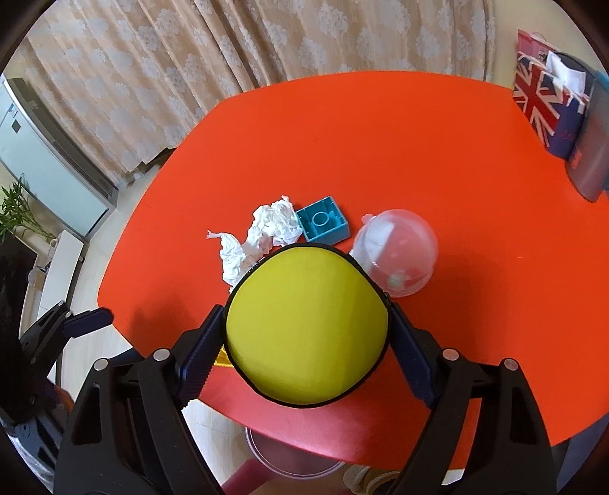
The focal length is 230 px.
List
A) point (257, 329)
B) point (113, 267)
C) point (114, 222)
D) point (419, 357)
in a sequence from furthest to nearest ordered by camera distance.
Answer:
point (114, 222) > point (113, 267) > point (257, 329) > point (419, 357)

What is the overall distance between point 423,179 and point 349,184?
7.0 centimetres

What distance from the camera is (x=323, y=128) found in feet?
0.885

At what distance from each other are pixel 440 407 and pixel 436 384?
0.050 feet

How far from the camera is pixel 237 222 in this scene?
0.228 metres

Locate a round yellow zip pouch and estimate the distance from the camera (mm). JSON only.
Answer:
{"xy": [306, 324], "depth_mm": 92}

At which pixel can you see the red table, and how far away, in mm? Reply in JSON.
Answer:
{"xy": [380, 152], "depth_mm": 221}

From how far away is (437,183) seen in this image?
0.183m

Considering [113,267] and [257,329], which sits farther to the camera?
[113,267]

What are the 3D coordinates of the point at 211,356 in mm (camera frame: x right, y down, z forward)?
(-41, 48, 88)

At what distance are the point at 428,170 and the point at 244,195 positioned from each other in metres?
0.192

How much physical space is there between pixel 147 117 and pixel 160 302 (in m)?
1.426

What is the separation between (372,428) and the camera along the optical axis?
11.0 cm

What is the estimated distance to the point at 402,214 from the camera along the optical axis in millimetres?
143

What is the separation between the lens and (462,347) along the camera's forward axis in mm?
117

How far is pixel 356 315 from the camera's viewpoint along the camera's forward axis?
9.3cm

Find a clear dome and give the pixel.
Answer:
[396, 251]

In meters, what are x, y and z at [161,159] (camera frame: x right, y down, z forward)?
(-1.150, -0.698, 1.539)

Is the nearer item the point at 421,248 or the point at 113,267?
the point at 421,248

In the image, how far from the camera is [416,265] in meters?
0.131
